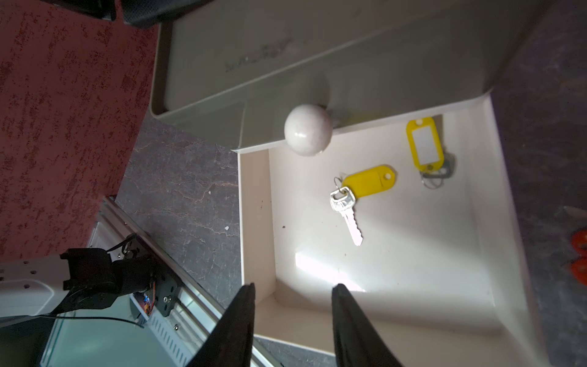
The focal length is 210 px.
Vector, fingertips to the yellow-tagged key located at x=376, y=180, camera axes x right, y down, z forward, millimetres.
Answer: (81, -50, 100)
Work out the vector from the gripper's fingertips to the white knob, giving x, y, z in millimetres along the camera axes x right, y down, z forward.
Answer: (10, -80, 18)
